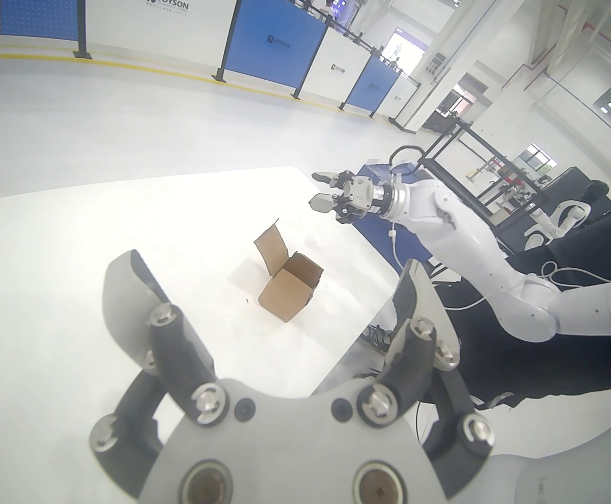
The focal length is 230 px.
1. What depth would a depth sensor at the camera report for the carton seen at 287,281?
The depth is 420 mm.
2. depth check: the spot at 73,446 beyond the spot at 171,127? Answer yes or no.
No
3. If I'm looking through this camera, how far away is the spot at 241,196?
About 656 mm from the camera.
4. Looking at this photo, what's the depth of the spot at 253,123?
I'd say 2553 mm.
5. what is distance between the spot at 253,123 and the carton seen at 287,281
Around 2655 mm, point to point.
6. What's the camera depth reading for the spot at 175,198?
It's 542 mm away.
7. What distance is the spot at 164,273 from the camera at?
Somewhere near 421 mm.
